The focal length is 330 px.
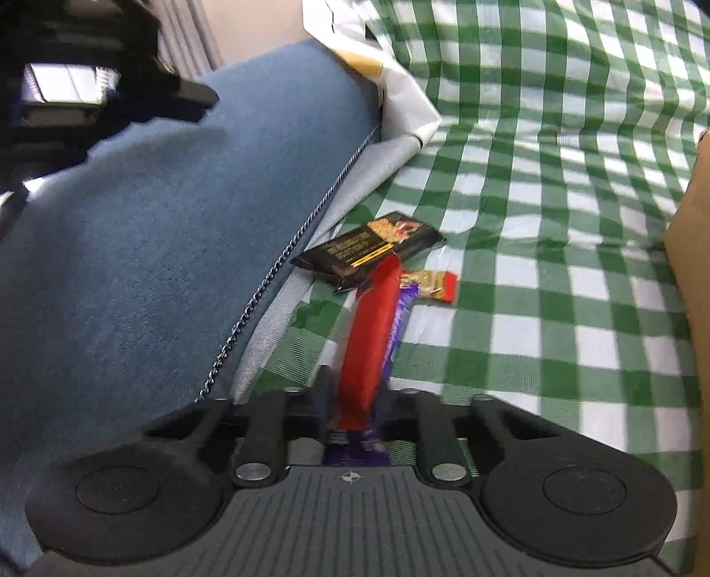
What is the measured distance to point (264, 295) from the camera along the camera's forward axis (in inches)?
8.70

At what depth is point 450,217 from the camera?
11.05 inches

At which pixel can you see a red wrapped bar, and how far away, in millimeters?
(371, 333), 140 millimeters

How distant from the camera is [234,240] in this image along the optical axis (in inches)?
7.27

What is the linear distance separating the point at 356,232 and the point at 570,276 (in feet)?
0.561

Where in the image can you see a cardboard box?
[692, 266]

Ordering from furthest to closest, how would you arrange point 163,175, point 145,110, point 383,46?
point 383,46
point 163,175
point 145,110

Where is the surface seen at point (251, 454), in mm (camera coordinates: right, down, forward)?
(-21, 33, 63)

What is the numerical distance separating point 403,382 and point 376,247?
0.317 feet

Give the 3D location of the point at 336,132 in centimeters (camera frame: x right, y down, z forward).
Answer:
(-1.5, -15.6, 28.6)

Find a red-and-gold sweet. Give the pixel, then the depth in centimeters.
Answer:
(433,284), 22.5 centimeters

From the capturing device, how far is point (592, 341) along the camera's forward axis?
178 millimetres

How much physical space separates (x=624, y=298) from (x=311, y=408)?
245 millimetres

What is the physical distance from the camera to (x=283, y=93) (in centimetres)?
22.7

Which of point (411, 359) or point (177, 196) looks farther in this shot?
point (411, 359)

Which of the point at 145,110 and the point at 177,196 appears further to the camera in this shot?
the point at 177,196

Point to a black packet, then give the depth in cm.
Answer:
(368, 249), 23.0 cm

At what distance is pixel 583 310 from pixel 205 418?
0.774 ft

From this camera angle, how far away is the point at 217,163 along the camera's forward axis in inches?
6.70

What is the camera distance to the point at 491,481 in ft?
0.168

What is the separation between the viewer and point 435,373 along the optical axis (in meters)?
0.190

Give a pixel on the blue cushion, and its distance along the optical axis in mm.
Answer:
(155, 231), 137 mm

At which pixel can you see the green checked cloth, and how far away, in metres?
[555, 187], 0.279 metres
